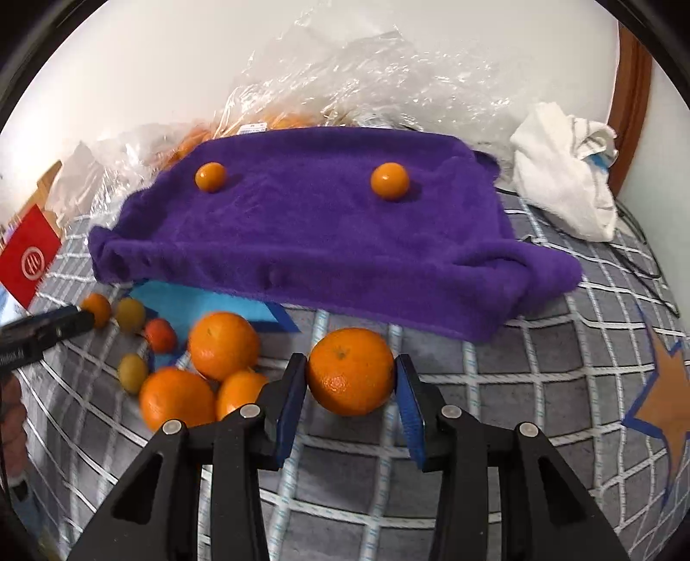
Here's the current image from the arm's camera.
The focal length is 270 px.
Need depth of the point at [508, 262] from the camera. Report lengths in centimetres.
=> The range from the camera to the point at [508, 262] is 12.2 cm.
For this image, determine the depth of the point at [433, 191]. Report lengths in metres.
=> In this image, the depth of the point at [433, 191] is roughly 0.217 m.
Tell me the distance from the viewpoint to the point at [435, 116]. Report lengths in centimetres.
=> In camera coordinates, the point at [435, 116] has a depth of 29.4 cm.
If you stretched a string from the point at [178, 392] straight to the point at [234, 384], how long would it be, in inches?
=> The point at [178, 392] and the point at [234, 384] are 1.1 in apart.
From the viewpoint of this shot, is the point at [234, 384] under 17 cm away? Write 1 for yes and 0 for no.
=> 1
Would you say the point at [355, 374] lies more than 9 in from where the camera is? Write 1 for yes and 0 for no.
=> 0
